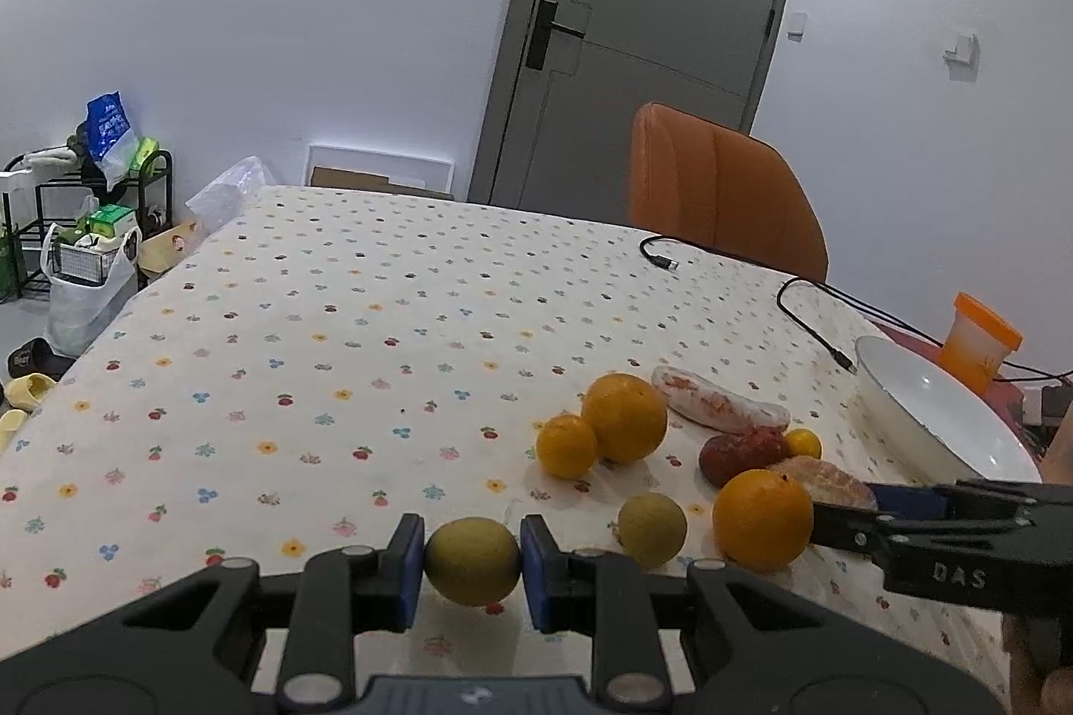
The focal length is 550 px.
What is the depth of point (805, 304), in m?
0.521
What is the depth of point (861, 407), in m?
0.350
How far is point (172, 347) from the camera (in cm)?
24.3
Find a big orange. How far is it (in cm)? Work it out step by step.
Pixel: (622, 408)
Opposite edges: (606, 374), (645, 456)
Size in pixels = sqrt((645 - 606)**2 + (456 - 374)**2) = 91 px
True size ~ 4.0 cm
Depth = focal length * true size / size in pixels = 550 * 4.0 / 91 = 24.2 cm
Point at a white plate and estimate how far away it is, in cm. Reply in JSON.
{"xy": [926, 435], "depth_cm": 25.6}
